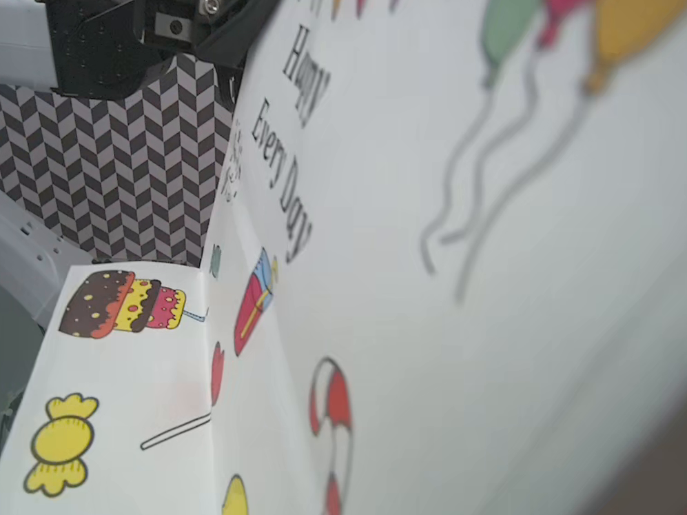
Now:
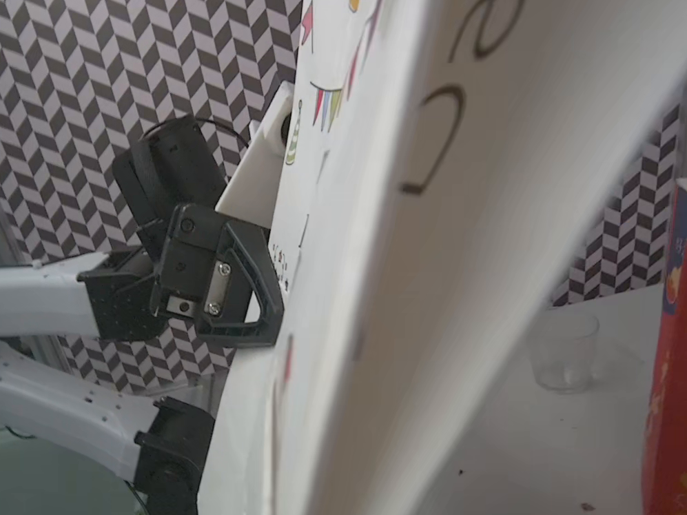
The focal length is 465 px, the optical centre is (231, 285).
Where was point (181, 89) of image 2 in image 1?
out of view
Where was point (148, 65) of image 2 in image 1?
out of view
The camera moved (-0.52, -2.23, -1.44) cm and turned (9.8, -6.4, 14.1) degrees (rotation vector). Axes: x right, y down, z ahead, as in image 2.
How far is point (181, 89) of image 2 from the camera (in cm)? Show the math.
Same point in image 1: out of view, so can't triangulate
Depth ≈ 62.1 cm
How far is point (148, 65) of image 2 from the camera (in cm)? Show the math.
Same point in image 1: out of view, so can't triangulate
Depth ≈ 61.1 cm
